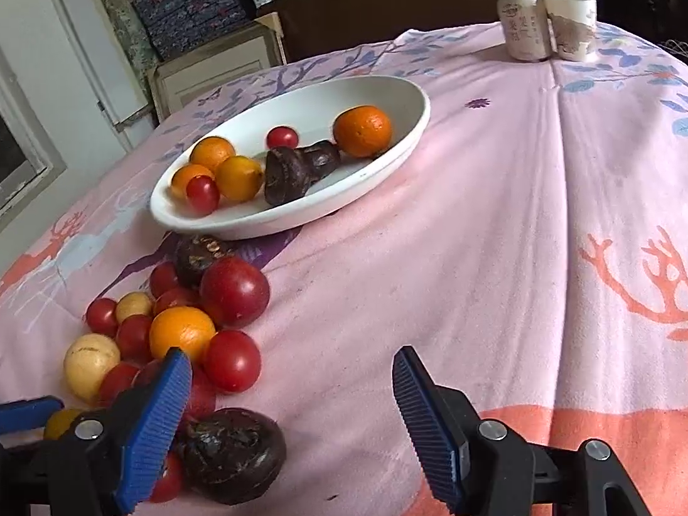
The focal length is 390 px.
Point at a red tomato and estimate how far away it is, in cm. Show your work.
Pixel: (233, 361)
Edges: (211, 339), (254, 382)
Size in the image = √((254 - 211)² + (382 - 339)²) = 61 px
Actual size ≈ 2.9 cm
Depth = focal length × actual size / size in the image = 390 × 2.9 / 61 = 18.5 cm
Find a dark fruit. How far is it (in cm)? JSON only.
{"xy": [233, 454], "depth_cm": 13.1}
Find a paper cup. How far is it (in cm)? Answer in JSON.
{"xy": [571, 10], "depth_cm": 28.5}
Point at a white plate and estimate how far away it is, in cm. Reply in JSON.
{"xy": [309, 109], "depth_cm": 40.5}
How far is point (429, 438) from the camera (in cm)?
8.0
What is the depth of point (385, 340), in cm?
17.3
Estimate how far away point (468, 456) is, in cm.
6.7
